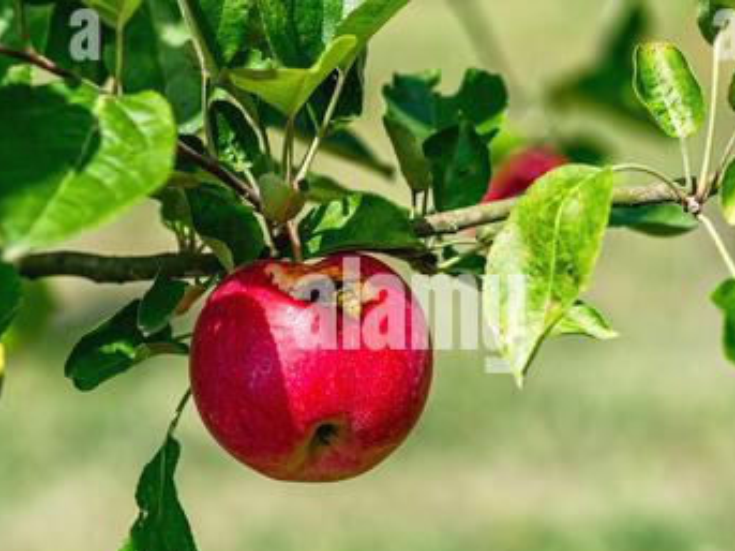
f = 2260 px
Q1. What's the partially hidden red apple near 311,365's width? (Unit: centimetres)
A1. I'd say 7.0 centimetres.

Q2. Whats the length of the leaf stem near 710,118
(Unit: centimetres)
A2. around 5.3 centimetres

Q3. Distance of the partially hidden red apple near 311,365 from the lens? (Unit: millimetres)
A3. That's 720 millimetres.

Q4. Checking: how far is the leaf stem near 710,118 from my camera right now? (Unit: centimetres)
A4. Approximately 71.2 centimetres.

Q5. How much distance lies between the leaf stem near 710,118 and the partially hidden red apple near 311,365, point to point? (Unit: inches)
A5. Roughly 5.8 inches.

